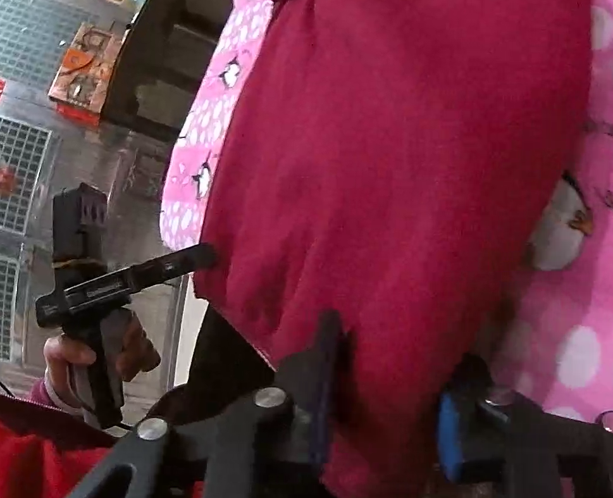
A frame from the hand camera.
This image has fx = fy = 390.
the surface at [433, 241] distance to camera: 10.3 cm
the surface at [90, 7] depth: 193.2 cm
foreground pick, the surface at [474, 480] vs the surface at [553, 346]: the surface at [474, 480]
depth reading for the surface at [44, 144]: 191.6 cm
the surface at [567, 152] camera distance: 9.4 cm
